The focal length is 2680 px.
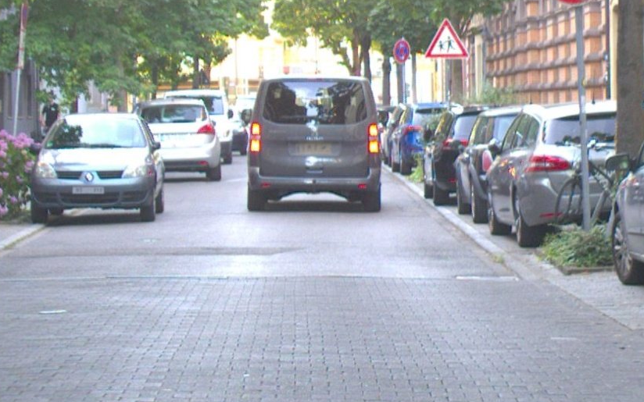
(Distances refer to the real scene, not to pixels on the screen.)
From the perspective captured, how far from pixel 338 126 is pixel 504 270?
11751 mm

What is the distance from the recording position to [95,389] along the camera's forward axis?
13047 mm

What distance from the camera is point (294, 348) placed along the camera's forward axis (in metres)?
15.5

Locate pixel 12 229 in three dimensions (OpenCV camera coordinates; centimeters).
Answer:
(-374, 33, 3239)

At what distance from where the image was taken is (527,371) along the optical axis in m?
14.3

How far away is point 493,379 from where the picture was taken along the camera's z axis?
1379cm

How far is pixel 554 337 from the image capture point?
16.8 metres

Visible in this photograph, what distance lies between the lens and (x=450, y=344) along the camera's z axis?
16.0m

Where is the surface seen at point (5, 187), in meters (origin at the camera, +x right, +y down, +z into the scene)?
(-4.13, -0.18, 34.91)

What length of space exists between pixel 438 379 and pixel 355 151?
22.3 m

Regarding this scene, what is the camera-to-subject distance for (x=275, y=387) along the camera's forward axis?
13270mm

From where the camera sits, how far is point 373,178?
36.2m

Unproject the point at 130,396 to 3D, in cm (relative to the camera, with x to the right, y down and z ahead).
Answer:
(-91, 93, 1279)

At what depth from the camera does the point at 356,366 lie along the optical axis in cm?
1420
